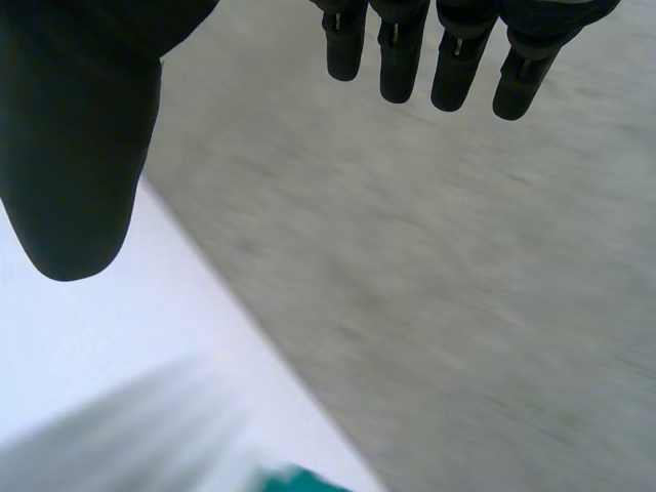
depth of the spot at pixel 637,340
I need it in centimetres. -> Approximately 54.9 cm
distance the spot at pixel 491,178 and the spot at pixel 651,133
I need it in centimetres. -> Approximately 21.9 cm
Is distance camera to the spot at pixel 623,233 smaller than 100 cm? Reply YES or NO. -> YES
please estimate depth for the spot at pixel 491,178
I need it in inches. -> Approximately 23.1 in
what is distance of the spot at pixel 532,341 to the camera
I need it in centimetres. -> Approximately 57.2 cm
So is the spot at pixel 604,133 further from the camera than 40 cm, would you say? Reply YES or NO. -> YES
